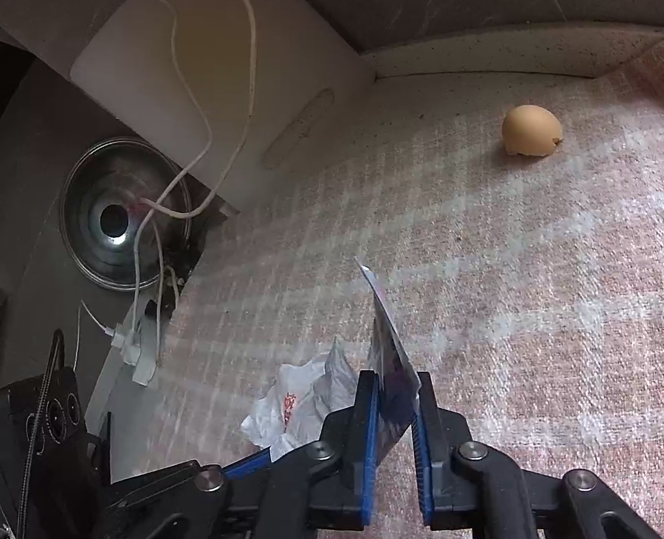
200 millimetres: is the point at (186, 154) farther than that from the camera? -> Yes.
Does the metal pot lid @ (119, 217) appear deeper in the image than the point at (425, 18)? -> Yes.
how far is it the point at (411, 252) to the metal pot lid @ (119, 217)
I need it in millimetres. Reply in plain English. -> Somewhere around 587 millimetres.
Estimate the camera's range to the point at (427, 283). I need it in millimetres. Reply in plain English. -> Somewhere near 207 millimetres.
